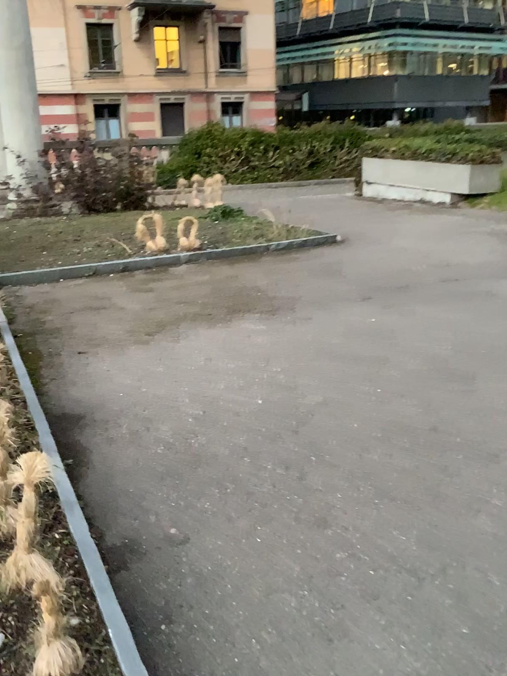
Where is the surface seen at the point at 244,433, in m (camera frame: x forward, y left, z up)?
(3.12, 0.04, -0.44)

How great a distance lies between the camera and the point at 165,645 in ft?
6.34

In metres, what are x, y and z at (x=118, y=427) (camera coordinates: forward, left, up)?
(3.23, 0.65, -0.43)

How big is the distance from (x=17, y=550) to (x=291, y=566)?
874 mm

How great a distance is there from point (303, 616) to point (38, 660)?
29.4 inches

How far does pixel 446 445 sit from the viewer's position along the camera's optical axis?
2.92 metres

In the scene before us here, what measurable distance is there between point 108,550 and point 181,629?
457 mm

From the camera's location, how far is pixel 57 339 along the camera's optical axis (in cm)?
443

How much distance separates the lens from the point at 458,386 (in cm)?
351

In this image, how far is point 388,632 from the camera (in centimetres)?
194

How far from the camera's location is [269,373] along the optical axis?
376cm

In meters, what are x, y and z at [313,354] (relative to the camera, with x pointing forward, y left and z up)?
(4.00, -0.36, -0.10)

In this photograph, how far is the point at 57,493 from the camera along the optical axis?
2317 mm

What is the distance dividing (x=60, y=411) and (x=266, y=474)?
121cm

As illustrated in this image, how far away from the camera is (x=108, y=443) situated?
3.08 meters

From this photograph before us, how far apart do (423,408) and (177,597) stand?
1.66 m

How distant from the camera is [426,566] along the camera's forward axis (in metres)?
2.20

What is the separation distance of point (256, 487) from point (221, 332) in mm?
1876
